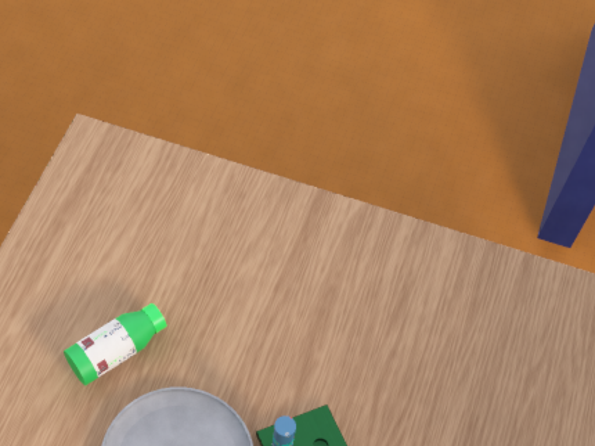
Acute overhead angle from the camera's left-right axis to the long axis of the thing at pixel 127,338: 38°
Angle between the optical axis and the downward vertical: 33°
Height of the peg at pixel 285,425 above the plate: 6cm
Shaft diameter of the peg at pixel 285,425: 2cm
